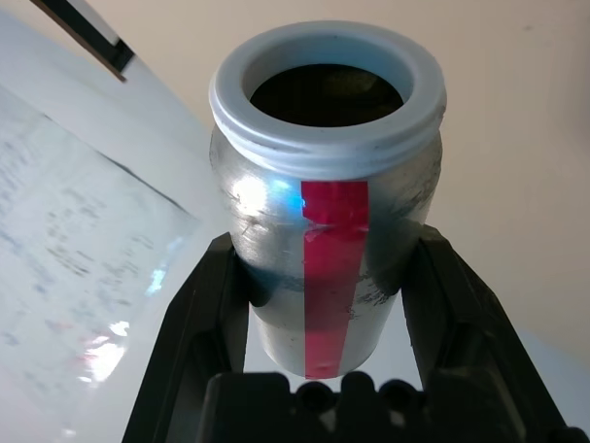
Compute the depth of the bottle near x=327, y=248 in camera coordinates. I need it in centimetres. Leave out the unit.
8
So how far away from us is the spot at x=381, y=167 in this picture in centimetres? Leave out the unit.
7
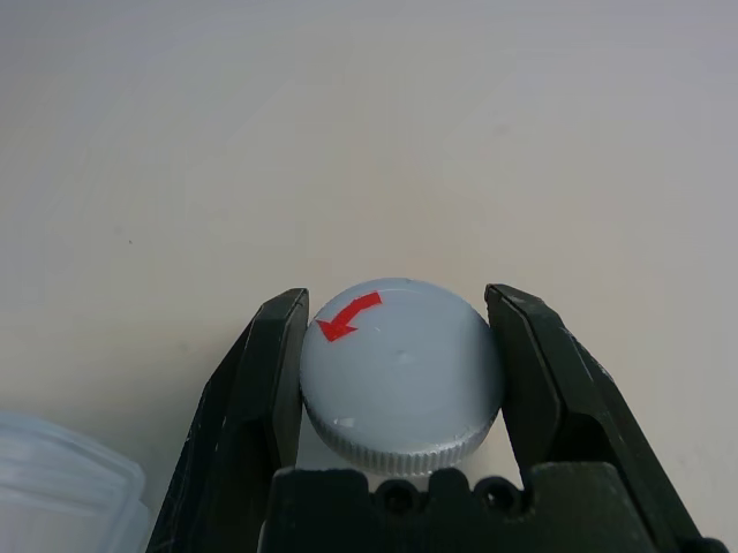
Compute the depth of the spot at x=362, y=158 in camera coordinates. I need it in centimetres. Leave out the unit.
22
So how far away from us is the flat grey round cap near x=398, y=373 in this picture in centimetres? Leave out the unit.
10
